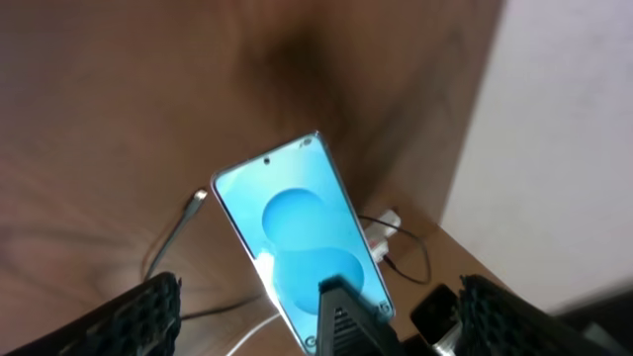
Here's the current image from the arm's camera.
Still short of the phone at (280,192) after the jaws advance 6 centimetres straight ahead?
Yes

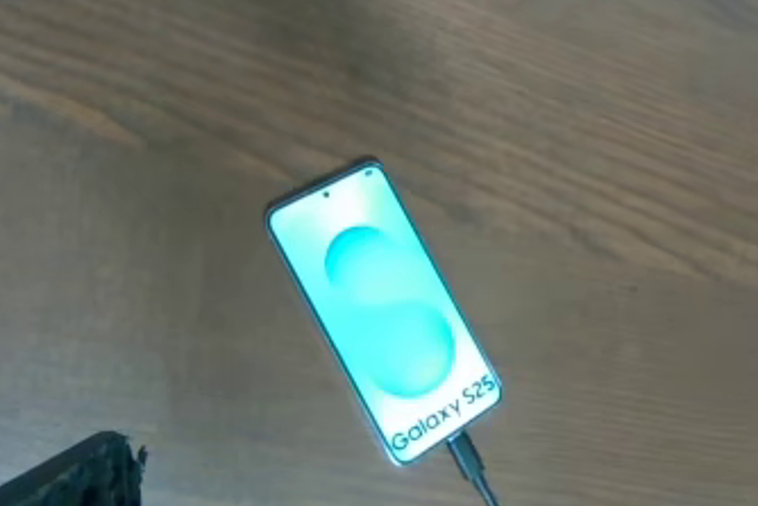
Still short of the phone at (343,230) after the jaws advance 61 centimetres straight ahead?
No

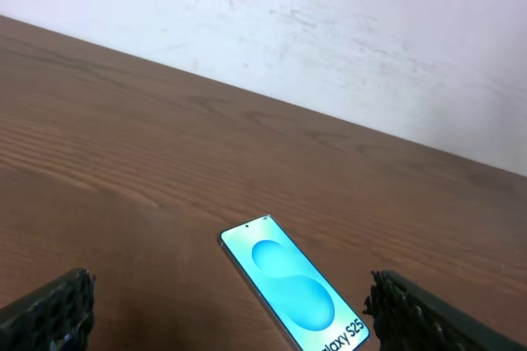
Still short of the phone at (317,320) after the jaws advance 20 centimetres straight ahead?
No

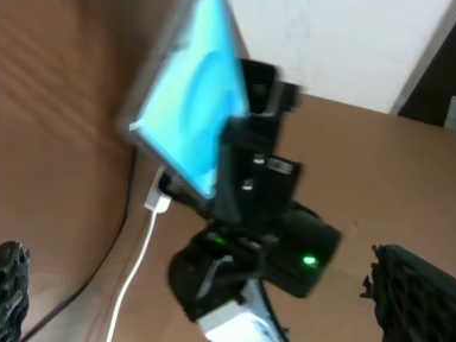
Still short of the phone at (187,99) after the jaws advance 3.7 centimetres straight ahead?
Yes

